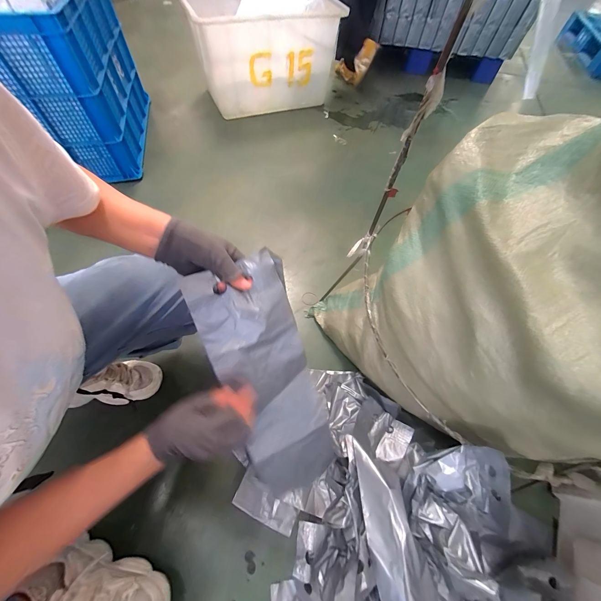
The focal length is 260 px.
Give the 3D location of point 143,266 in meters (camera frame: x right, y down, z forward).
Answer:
(-0.289, -0.063, 0.484)

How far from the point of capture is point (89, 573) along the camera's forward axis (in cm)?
46.4

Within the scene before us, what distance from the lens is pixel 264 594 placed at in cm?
52.1

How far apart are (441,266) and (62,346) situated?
54.9cm

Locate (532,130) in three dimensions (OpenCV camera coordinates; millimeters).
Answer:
(380, -279, 431)

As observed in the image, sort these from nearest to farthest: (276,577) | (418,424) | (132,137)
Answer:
1. (276,577)
2. (418,424)
3. (132,137)

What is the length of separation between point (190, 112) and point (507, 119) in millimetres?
1889

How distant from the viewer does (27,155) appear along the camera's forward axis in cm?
22.2

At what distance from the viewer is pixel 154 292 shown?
47.8cm

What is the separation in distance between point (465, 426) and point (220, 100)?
1758 mm

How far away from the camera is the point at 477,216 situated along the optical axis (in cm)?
40.2

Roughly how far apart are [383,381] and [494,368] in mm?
241

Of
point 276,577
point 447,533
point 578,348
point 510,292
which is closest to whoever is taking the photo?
point 578,348

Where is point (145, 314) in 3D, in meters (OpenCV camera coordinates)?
(-0.275, 0.025, 0.466)

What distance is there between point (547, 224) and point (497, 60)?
2.167 m

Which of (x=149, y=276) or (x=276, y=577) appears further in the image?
(x=276, y=577)

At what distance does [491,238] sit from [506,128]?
8.63 inches

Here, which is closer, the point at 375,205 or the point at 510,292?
the point at 510,292

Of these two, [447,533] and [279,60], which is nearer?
[447,533]

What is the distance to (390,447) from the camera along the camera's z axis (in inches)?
23.79

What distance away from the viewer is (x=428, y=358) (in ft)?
1.618

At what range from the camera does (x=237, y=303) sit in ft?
1.248

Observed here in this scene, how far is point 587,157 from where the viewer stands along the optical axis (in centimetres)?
34.3
